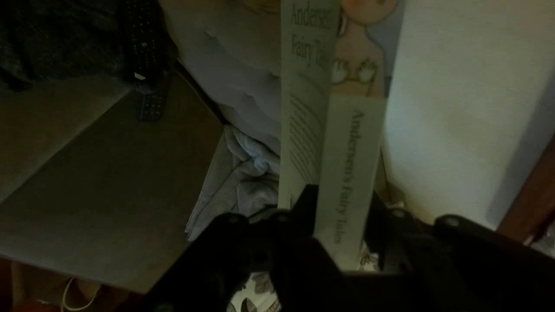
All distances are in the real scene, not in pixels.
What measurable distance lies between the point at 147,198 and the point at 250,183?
26.9 centimetres

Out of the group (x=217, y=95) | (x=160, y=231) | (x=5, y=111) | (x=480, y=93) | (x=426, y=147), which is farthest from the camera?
(x=160, y=231)

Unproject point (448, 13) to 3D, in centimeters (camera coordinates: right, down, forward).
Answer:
(20.4, -17.6, 38.5)

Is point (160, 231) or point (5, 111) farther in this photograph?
point (160, 231)

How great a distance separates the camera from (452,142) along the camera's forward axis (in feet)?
1.816

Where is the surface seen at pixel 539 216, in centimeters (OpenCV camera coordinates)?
(32.2, 7.3, 39.5)

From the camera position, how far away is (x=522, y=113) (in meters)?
0.380

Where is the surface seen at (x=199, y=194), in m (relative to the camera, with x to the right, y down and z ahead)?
(-0.228, 0.103, 0.899)

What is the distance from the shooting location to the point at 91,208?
728mm

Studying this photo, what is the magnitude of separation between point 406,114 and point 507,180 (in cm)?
20.8

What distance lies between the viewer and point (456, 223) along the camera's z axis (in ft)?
0.386

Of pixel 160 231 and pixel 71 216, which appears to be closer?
pixel 71 216

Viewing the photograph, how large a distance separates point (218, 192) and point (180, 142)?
185 millimetres

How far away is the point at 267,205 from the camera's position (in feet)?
3.035

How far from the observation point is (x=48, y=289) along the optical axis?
2.959ft

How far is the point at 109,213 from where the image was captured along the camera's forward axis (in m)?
0.764

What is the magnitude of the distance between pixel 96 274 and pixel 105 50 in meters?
0.618

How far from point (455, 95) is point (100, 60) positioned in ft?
1.836

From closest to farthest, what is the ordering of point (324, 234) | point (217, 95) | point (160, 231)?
point (324, 234) < point (217, 95) < point (160, 231)

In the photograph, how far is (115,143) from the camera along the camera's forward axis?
68.4 centimetres

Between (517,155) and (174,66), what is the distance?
2.099ft

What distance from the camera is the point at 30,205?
650 mm

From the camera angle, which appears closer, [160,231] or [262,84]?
[262,84]
